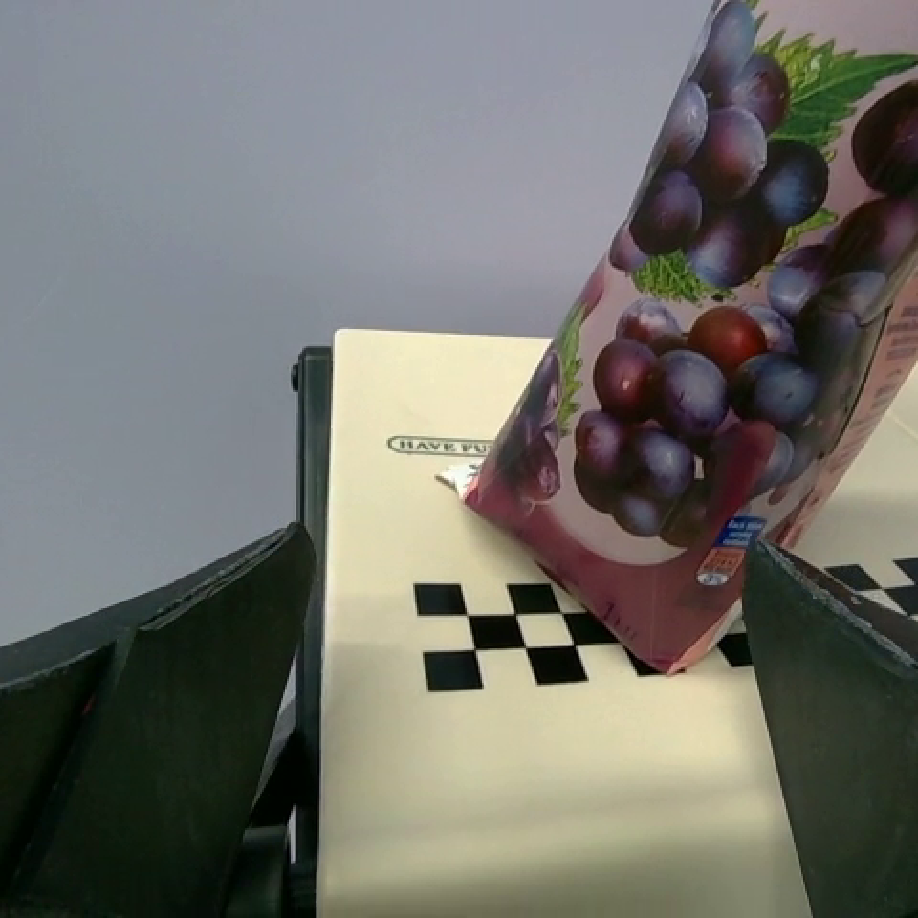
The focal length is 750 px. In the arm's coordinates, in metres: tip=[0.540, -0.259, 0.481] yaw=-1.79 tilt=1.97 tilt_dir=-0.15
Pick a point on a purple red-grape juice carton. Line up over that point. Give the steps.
Purple red-grape juice carton: at (850, 144)
Spot straight below the gripper: (506, 677)
Offset right in the image ≈ 0.041 m
Offset up in the image ≈ 0.005 m
Image right, in the arm's axes = (cos(yaw), sin(yaw)) = (cos(-1.79), sin(-1.79)) = (-0.217, -0.976)
Image up, in the arm's axes = (-sin(yaw), cos(yaw)) = (0.976, -0.217)
Move = offset right × image right + offset up × image up = 0.041 × (-0.217, -0.976) + 0.005 × (0.976, -0.217) = (-0.004, -0.041) m
Goal = tip + move = (0.540, -0.259) + (-0.004, -0.041) = (0.536, -0.300) m
Distance to move = √((-0.004)² + (-0.041)²) = 0.041 m
Lined up already (within 0.02 m)? 0.041 ≥ 0.02, so no
